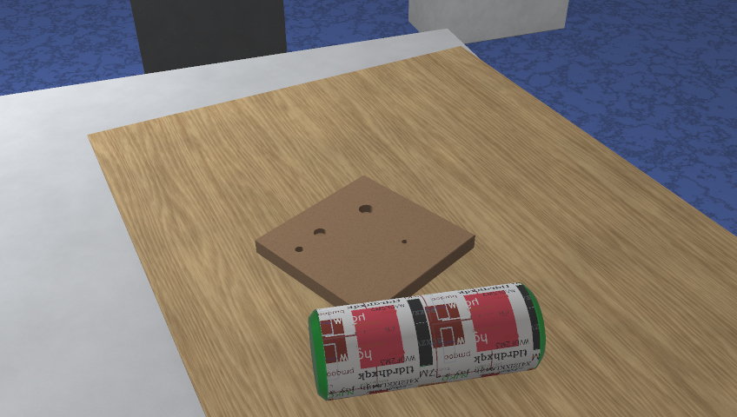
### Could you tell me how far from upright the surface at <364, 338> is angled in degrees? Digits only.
60

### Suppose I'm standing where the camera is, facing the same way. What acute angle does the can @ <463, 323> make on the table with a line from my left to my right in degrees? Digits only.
11

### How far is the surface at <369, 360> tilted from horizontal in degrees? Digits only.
57

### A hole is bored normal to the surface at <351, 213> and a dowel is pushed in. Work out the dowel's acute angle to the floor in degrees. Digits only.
90

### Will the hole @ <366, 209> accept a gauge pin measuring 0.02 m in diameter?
no

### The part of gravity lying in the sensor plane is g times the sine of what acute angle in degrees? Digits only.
53

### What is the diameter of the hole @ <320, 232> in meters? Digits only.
0.01

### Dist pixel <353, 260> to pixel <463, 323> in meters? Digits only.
0.12

